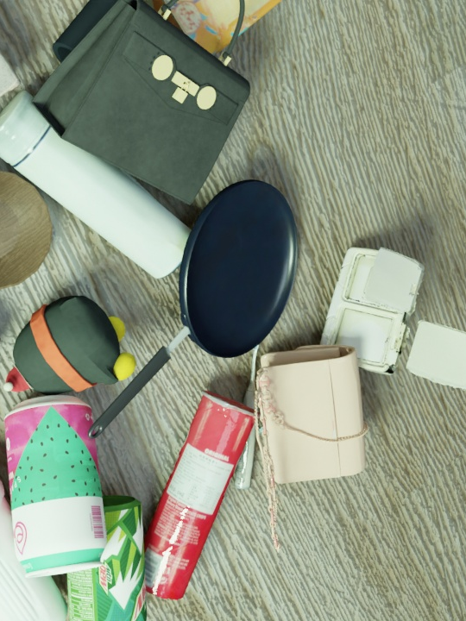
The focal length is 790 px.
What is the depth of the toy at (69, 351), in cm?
80.3
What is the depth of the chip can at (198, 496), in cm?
90.7
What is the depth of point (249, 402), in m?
0.940
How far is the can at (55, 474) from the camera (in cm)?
78.5
